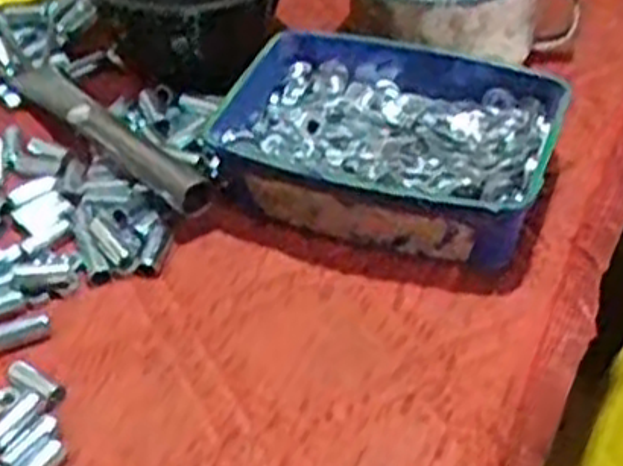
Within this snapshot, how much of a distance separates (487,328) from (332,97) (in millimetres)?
201

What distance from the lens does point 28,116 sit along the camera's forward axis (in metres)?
0.714

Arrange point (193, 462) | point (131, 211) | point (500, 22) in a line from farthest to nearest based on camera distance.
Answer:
point (500, 22) → point (131, 211) → point (193, 462)

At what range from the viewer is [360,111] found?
678mm

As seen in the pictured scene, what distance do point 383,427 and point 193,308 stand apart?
0.465 ft

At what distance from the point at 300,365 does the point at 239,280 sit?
0.254ft

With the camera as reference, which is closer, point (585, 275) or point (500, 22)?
point (585, 275)

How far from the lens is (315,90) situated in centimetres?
67.6

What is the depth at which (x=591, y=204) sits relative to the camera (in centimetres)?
64.9

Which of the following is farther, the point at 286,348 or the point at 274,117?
the point at 274,117

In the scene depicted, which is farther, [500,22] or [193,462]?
[500,22]

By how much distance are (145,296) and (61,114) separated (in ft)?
0.587

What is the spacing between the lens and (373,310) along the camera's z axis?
583 mm

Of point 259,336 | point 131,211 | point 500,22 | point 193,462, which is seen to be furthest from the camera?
point 500,22

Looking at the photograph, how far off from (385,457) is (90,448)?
0.152 meters

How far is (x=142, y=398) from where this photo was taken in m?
0.549

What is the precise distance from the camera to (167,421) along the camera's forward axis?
0.540 metres

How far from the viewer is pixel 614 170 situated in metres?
0.673

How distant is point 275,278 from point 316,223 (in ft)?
0.143

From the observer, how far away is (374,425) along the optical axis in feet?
1.725

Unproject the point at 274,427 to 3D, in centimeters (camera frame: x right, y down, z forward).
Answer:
(-2.0, 10.3, 53.4)

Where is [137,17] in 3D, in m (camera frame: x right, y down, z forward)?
(-0.121, -0.151, 0.711)

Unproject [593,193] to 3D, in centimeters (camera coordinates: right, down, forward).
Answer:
(18.6, -2.6, 65.6)
